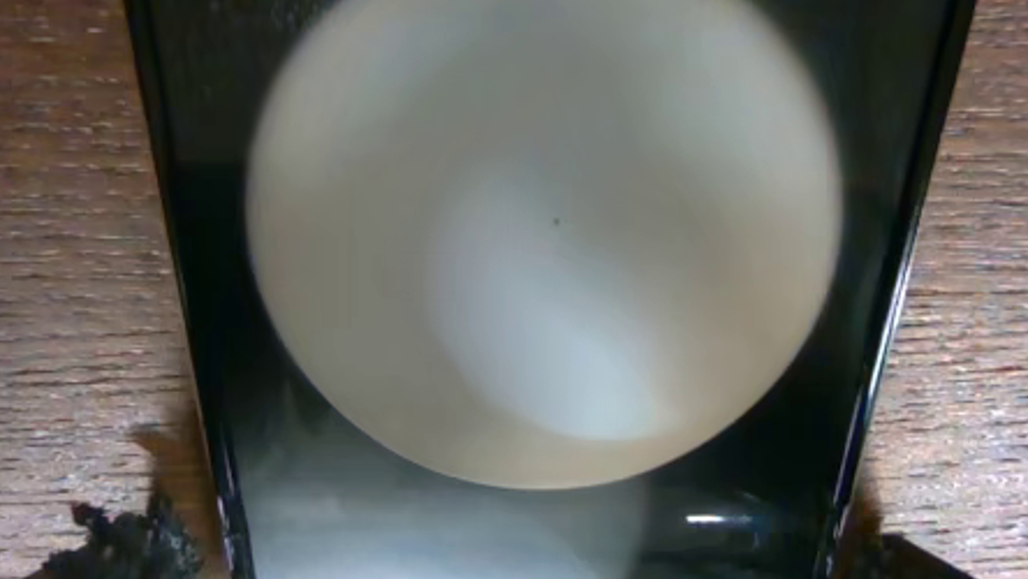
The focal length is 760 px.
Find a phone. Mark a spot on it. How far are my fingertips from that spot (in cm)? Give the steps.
Where the fingertips would meet: at (524, 568), depth ≈ 9.5 cm
Phone: at (531, 302), depth ≈ 7.5 cm
Forward = object depth − fingertip depth = 7.5 − 9.5 = -2.0 cm
Right of the fingertips ≈ 0.1 cm
Down from the fingertips ≈ -3.4 cm
Straight-line distance = √(forward² + right² + down²) = √((-2.0)² + 0.1² + (-3.4)²) = 3.9 cm
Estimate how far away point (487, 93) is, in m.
0.067
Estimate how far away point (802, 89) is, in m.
0.069
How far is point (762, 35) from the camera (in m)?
0.067
